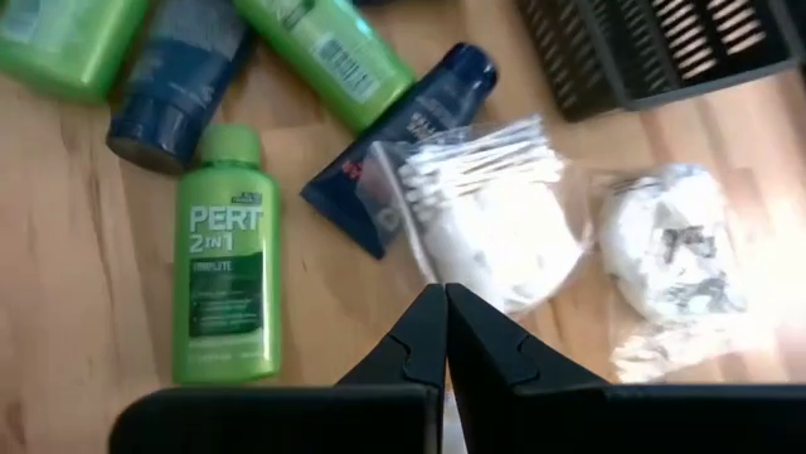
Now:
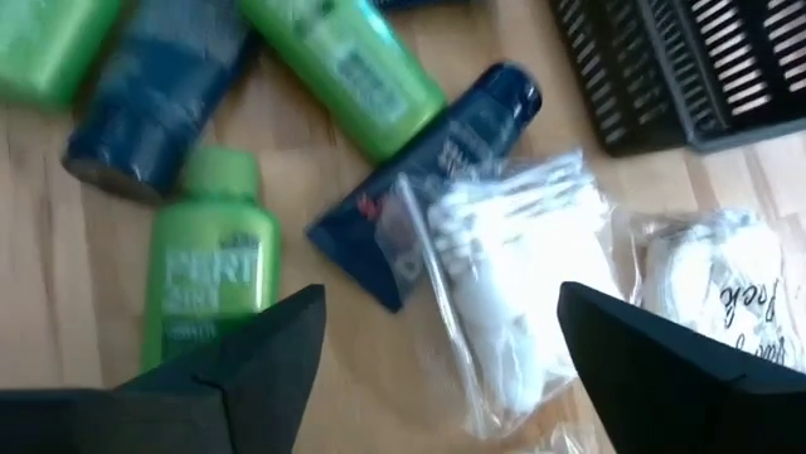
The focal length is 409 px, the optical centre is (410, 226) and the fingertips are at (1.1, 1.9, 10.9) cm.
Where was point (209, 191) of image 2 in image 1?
[221, 159]
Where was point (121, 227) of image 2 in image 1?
[153, 193]
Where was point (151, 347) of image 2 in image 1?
[182, 284]
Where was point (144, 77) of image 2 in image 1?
[164, 71]
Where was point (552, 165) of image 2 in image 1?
[510, 129]
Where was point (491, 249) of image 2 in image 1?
[454, 198]
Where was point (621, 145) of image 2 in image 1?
[575, 110]
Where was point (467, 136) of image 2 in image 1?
[433, 107]
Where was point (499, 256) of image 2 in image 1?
[462, 205]
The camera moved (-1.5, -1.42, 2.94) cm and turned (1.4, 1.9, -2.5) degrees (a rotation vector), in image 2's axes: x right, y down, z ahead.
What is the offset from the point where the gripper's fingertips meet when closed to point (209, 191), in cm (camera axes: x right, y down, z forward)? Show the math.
Match in image 1: (221, 159)
Lens distortion: small
Without the rotation = (221, 159) rotated by (-1.4, -1.9, 2.5) degrees = (208, 160)
Disparity in y = 160 - 191 = -31 px
Pixels from centre = 160 - 226 = -66 px
Depth = (focal length * move down - pixels from centre * move ahead) / disparity = (409 * (-1.42) - (-66) * 2.94) / (-31) = (-580.78 - (-194.04)) / (-31) = -386.74 / (-31) = 12.5 cm
Right of the camera = (x - centre x) * depth / focal length = (209 - 410) * 12.5 / 409 = -6.1 cm
Down from the camera = (y - centre y) * depth / focal length = (191 - 226) * 12.5 / 409 = -1.1 cm
From the fingertips = (right, down, depth) - fingertips = (-6.1, -1.1, 12.5) - (1.1, 1.9, 10.9) = (-7.2, -3.0, 1.6) cm
Between the fingers? no
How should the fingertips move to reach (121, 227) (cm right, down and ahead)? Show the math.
Match in image 1: (153, 193)
Lens distortion: small
Without the rotation = (153, 193) rotated by (-1.4, -1.9, 2.5) degrees = (136, 191)
Disparity in y = 191 - 227 = -36 px
Pixels from centre = 191 - 226 = -35 px
Depth = (focal length * move down - pixels from centre * move ahead) / disparity = (409 * (-1.42) - (-35) * 2.94) / (-36) = (-580.78 - (-102.9)) / (-36) = -477.88 / (-36) = 13.3 cm
Right of the camera = (x - centre x) * depth / focal length = (121 - 410) * 13.3 / 409 = -9.4 cm
Down from the camera = (y - centre y) * depth / focal length = (227 - 226) * 13.3 / 409 = 0.0 cm
From the fingertips = (right, down, depth) - fingertips = (-9.4, 0.0, 13.3) - (1.1, 1.9, 10.9) = (-10.5, -1.9, 2.4) cm
Between the fingers? no
